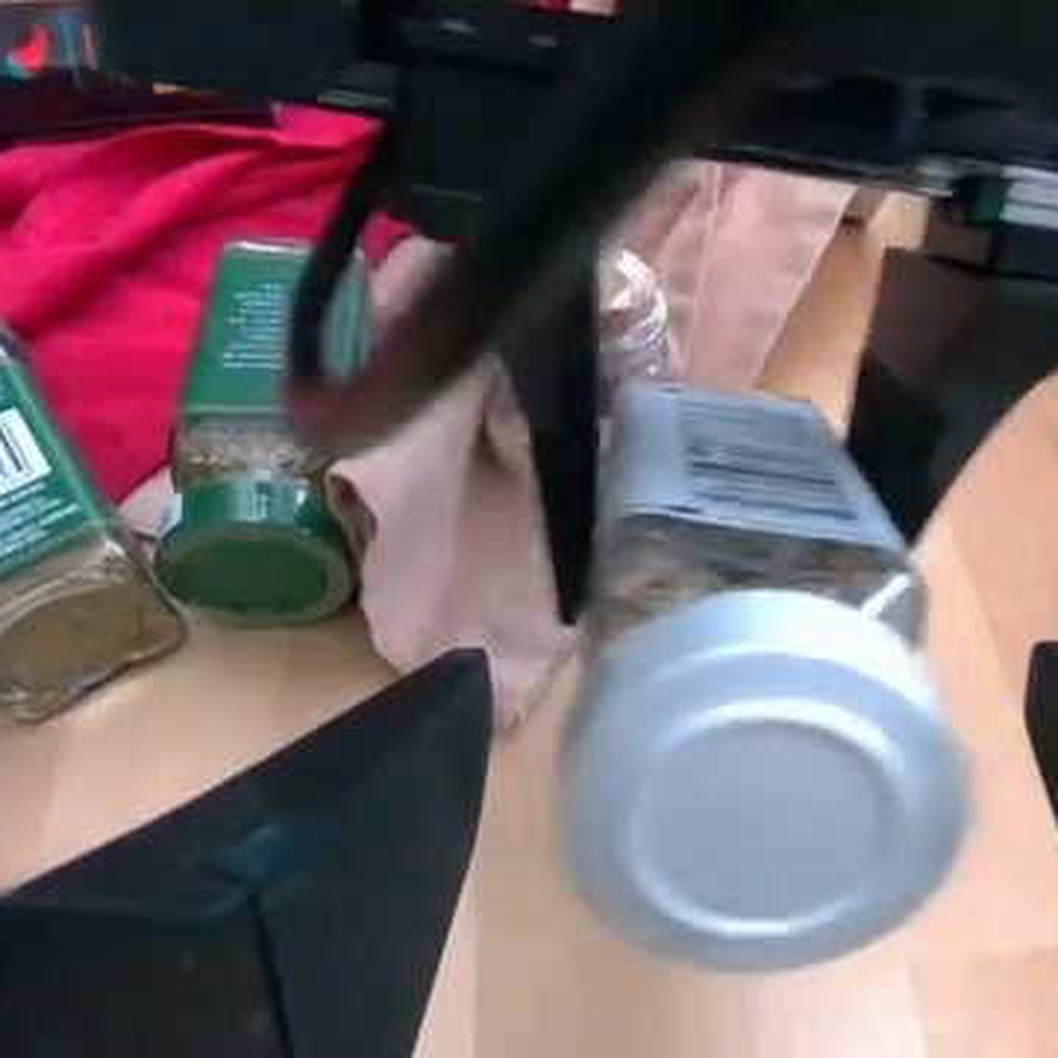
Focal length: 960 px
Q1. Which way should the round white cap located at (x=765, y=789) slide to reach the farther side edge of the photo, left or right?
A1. Left.

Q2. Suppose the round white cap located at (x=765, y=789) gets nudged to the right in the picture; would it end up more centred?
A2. No.

